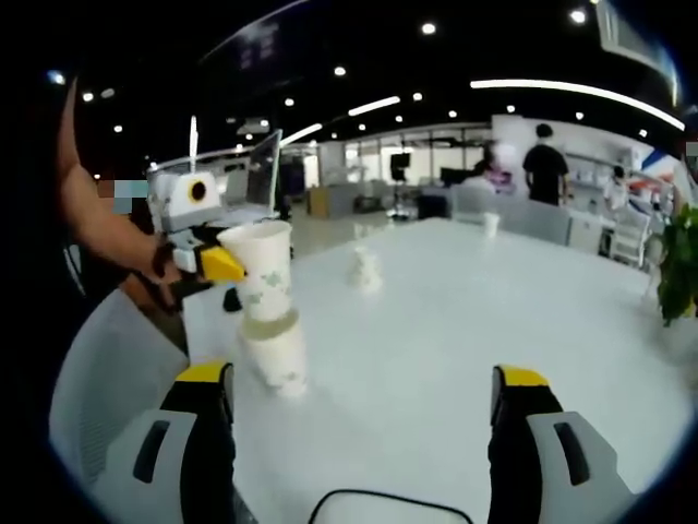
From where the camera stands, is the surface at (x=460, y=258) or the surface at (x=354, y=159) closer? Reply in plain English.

The surface at (x=460, y=258), it seems.

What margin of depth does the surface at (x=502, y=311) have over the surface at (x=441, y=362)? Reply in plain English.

9.0 cm, approximately.

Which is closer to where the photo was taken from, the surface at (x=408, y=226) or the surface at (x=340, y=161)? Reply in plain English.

Pretty sure it's the surface at (x=408, y=226).

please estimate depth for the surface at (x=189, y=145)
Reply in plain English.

The depth is 405.5 cm.

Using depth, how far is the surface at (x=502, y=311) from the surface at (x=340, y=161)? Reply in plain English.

Roughly 582.0 cm.

